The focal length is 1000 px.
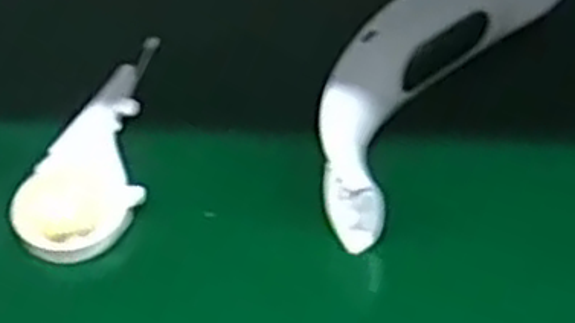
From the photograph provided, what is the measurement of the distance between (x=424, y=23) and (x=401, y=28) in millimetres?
12

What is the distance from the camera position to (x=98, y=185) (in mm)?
440

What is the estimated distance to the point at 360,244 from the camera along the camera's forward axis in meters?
0.41

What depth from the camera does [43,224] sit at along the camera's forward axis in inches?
16.92

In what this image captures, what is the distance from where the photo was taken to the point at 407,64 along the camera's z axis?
446 millimetres

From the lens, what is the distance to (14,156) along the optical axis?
457 millimetres

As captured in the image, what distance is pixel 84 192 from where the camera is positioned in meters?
0.44

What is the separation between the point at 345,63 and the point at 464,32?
0.234 feet

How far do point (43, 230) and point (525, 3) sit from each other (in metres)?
0.25

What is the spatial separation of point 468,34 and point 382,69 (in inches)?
2.33

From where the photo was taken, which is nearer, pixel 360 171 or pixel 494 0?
pixel 360 171

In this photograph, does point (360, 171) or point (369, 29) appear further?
point (369, 29)

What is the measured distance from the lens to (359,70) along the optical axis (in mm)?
432

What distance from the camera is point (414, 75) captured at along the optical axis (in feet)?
1.50

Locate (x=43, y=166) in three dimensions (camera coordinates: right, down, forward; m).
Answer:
(-0.104, 0.002, 0.437)

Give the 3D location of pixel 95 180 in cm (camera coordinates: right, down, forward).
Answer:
(-8.3, 0.8, 44.0)

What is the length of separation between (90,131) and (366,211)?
12.8cm

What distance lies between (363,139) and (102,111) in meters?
0.12

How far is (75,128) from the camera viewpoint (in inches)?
17.52

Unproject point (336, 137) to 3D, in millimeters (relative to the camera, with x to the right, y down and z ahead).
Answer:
(20, -10, 404)
